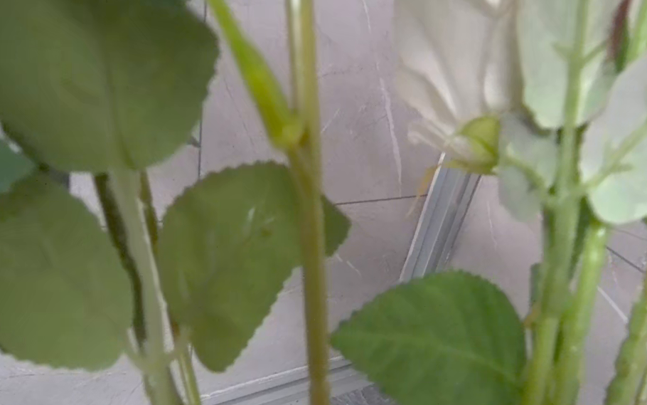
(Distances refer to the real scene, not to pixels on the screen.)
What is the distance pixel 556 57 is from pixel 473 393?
0.195 feet

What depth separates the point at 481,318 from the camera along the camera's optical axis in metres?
0.089

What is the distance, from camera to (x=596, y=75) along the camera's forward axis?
0.289 feet

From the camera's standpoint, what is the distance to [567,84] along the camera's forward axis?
0.295 ft

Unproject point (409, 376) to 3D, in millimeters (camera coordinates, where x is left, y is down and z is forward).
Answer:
(-15, 29, 81)

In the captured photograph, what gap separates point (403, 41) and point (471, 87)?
1.10 inches

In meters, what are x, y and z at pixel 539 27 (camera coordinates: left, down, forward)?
(-0.039, -0.029, 0.092)

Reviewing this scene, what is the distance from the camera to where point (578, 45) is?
0.291ft

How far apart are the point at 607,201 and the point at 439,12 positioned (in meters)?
0.059

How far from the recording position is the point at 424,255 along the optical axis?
56.1cm

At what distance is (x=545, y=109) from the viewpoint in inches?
3.63

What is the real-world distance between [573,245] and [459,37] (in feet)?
0.171

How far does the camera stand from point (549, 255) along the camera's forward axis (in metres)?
0.090

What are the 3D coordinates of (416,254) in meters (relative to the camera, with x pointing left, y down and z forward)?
(-0.110, 0.061, 0.565)

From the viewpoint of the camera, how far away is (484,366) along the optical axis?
8.7 centimetres

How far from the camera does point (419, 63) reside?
130 millimetres
